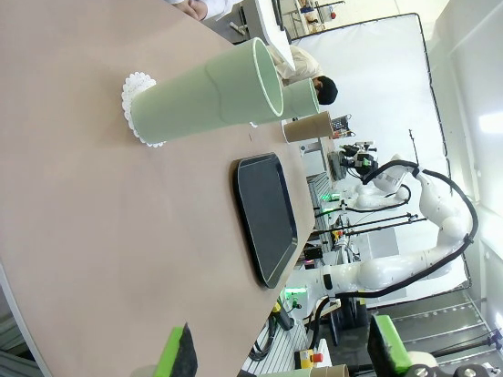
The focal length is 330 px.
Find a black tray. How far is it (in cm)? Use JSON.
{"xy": [260, 188], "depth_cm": 75.2}
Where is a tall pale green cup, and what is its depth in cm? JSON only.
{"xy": [233, 89], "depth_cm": 28.8}
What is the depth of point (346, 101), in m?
3.38
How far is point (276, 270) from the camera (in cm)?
73.7
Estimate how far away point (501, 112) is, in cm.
283.7
